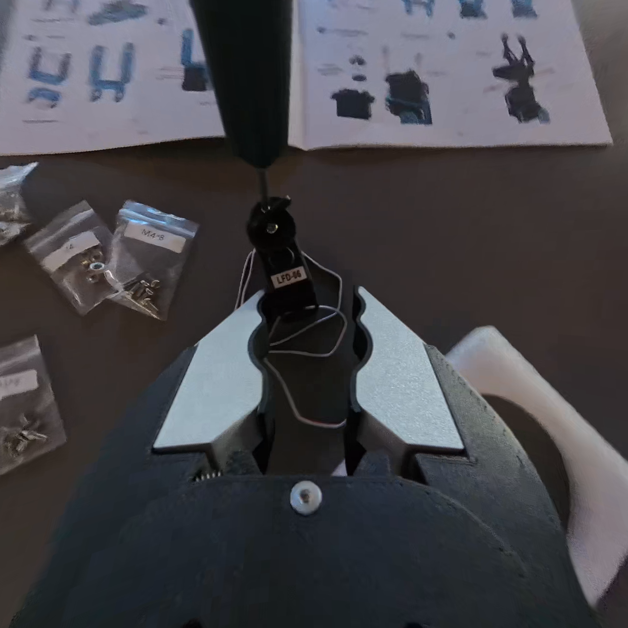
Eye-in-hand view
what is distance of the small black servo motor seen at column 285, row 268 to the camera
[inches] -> 4.5
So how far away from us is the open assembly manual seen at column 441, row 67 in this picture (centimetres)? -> 18.9
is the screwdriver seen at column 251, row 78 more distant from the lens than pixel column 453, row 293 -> nope
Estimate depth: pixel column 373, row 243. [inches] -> 6.4
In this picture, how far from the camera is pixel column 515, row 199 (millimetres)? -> 171
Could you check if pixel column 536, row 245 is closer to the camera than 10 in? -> yep
